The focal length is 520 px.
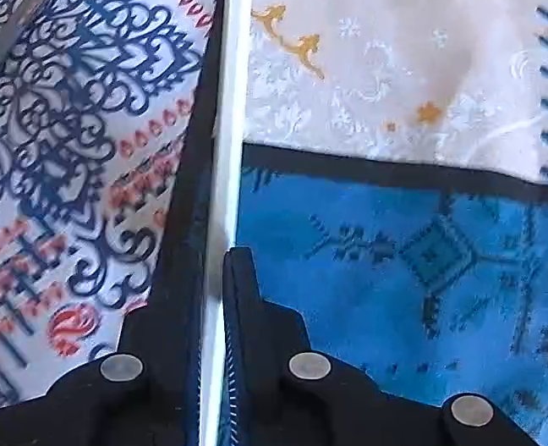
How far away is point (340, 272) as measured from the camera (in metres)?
0.132

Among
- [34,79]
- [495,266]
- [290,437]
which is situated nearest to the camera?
[290,437]

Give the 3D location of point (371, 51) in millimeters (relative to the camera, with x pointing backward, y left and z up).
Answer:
(-140, -28, 47)

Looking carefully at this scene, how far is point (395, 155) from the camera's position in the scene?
0.441ft

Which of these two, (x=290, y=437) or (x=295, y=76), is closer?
(x=290, y=437)

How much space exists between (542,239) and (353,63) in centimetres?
7.2

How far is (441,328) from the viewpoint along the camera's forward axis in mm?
125

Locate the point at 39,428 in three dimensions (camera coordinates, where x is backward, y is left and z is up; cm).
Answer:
(-6.6, 3.2, -3.1)

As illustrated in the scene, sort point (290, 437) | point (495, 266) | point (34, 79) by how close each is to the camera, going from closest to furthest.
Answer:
point (290, 437), point (495, 266), point (34, 79)

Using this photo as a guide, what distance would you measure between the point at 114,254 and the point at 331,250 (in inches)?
2.31

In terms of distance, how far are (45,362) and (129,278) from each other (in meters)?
0.037

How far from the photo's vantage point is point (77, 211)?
14.2cm

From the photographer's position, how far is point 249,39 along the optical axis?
0.472 feet

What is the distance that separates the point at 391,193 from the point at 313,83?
0.037 m

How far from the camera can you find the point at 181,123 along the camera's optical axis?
0.143m

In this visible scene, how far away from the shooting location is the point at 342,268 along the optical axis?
132 mm

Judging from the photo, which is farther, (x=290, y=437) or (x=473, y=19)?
(x=473, y=19)

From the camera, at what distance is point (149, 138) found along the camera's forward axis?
0.144 meters

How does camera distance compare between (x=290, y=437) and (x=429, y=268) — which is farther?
(x=429, y=268)

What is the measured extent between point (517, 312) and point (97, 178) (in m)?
0.121

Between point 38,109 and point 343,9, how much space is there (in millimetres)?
100

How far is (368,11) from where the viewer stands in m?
0.142

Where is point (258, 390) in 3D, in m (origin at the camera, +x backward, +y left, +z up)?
(-0.080, 0.002, -0.027)
